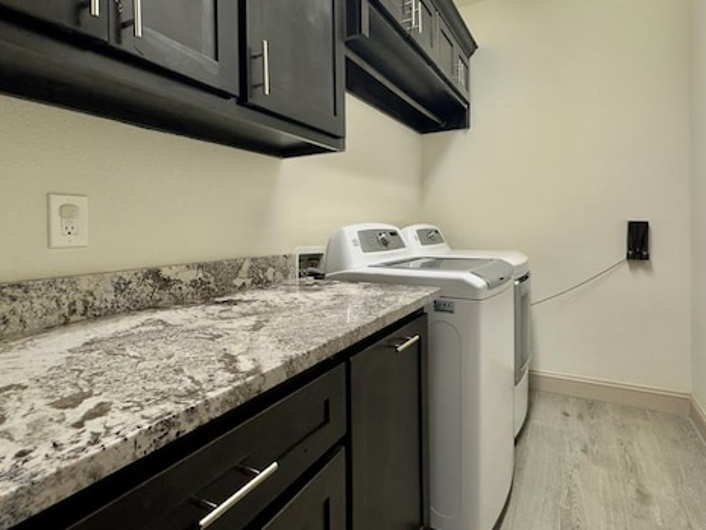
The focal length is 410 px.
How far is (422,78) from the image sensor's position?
2.13 meters

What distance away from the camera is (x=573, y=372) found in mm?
2628

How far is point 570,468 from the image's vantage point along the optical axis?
74.0 inches

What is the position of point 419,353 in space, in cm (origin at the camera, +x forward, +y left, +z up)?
(122, -20, -25)

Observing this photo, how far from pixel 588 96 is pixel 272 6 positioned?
223 cm

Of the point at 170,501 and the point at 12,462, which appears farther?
the point at 170,501

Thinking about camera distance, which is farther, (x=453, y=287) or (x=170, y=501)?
(x=453, y=287)

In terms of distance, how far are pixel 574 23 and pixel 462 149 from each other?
1036 millimetres

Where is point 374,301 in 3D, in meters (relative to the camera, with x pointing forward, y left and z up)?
(1.14, -0.06, -0.09)

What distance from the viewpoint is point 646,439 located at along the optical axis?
2095 mm

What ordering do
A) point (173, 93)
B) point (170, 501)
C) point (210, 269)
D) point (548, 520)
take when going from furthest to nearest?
1. point (548, 520)
2. point (210, 269)
3. point (173, 93)
4. point (170, 501)

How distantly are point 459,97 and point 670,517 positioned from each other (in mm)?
2275

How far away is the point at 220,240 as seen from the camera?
1.39 metres

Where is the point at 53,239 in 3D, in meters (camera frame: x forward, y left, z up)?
(0.95, 0.67, 0.06)

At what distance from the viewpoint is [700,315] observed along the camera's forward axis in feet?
6.94

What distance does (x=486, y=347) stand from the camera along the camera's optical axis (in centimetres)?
137

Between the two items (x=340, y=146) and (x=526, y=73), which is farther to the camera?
(x=526, y=73)

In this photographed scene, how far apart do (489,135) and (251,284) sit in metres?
2.09

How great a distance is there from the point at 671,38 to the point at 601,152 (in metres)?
0.72

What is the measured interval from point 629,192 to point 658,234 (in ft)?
0.97

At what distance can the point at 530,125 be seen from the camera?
2.62 meters

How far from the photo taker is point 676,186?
2249 millimetres

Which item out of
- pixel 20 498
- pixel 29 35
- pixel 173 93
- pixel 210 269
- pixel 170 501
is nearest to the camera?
pixel 20 498
